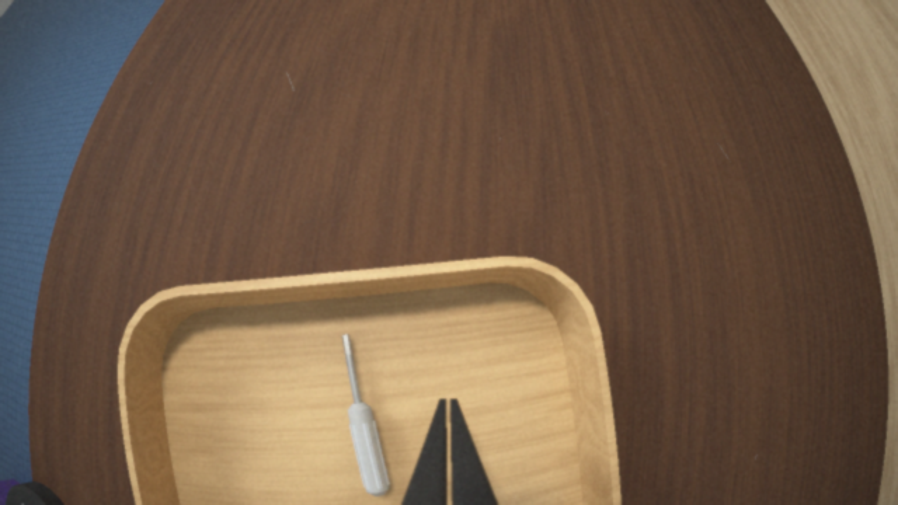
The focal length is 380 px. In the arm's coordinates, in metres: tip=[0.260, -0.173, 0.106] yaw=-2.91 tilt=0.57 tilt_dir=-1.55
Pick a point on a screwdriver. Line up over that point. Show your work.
Screwdriver: at (365, 434)
Spot straight below the gripper: (434, 395)
Offset right in the picture ≈ -0.034 m
Offset up in the picture ≈ -0.019 m
Picture right, in the arm's axes = (cos(yaw), sin(yaw)) = (cos(-2.91), sin(-2.91)) = (-0.973, -0.230)
Picture up, in the arm's axes = (-sin(yaw), cos(yaw)) = (0.230, -0.973)
Move = offset right × picture right + offset up × picture up = -0.034 × (-0.973, -0.230) + (-0.019) × (0.230, -0.973) = (0.029, 0.026) m
Goal = tip + move = (0.260, -0.173) + (0.029, 0.026) = (0.289, -0.147) m
Length of the move = √(0.029² + 0.026²) = 0.039 m
Lined up already (within 0.02 m)? 0.039 ≥ 0.02, so no
